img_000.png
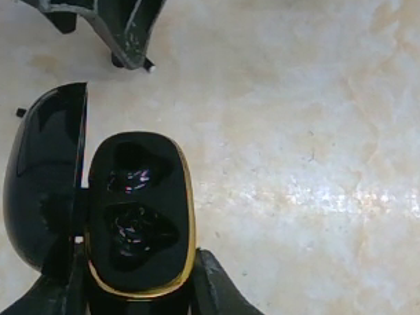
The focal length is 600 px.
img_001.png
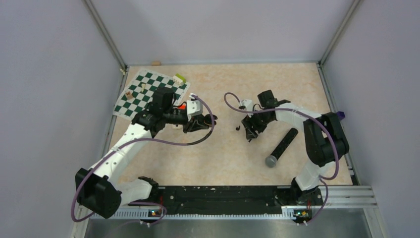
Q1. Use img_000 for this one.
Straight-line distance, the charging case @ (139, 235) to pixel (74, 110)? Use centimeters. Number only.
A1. 3.1

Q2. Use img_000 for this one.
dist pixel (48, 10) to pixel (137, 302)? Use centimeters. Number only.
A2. 21.0

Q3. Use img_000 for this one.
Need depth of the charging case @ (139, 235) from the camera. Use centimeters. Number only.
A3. 12.0

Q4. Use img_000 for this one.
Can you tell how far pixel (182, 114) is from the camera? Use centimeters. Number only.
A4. 40.1

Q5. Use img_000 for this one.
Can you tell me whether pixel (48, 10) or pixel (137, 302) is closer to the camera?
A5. pixel (137, 302)

